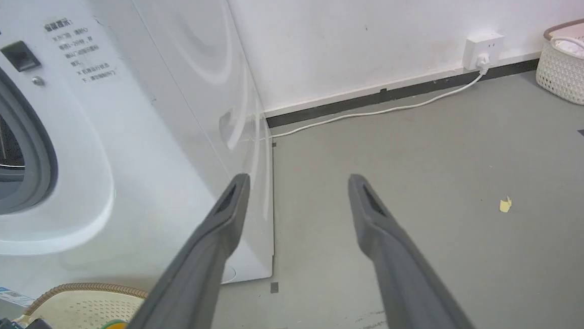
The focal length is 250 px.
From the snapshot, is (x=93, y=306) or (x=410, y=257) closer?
(x=410, y=257)

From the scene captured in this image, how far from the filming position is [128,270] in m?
0.43

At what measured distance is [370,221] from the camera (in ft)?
0.30

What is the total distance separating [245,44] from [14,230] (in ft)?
2.16

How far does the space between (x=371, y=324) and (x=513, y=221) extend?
361 mm

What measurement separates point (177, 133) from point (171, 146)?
0.02 m

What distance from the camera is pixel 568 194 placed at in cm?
50.1

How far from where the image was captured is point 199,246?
0.08 m

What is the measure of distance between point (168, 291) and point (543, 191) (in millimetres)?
741

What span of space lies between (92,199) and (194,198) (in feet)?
0.49

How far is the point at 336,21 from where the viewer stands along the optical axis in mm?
728

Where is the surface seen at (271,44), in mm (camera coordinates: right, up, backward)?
(-58, 345, -746)

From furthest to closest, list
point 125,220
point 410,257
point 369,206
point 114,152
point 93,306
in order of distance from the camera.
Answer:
point 93,306
point 125,220
point 114,152
point 369,206
point 410,257

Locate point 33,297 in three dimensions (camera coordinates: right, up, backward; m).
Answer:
(-0.566, -0.288, -0.498)

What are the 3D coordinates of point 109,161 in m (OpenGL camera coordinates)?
(-0.201, 0.003, -0.275)

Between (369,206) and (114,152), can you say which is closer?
(369,206)

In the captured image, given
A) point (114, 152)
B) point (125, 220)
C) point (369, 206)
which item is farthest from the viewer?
point (125, 220)

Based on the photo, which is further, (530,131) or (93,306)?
(530,131)

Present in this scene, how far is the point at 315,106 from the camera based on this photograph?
85.5 cm

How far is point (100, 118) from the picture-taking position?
0.24m

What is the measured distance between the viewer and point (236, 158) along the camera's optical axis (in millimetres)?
440

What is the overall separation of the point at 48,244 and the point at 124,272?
0.12m

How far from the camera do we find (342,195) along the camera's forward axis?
62.5 cm
